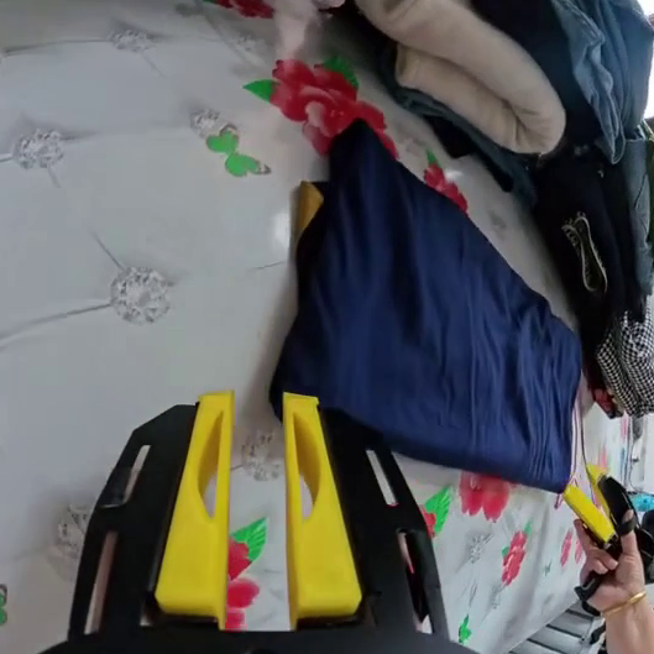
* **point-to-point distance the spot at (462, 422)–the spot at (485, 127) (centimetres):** 38.1
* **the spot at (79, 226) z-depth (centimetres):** 16.8
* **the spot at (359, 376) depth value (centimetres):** 24.5
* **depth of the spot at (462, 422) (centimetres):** 30.3
